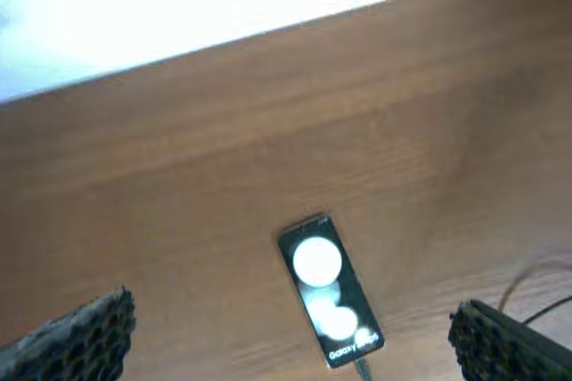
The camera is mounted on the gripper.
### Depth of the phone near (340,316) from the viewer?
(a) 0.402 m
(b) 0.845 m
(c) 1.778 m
(a) 0.402 m

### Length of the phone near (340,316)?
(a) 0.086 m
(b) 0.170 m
(b) 0.170 m

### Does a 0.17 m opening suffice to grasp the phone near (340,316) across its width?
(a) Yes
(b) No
(a) Yes

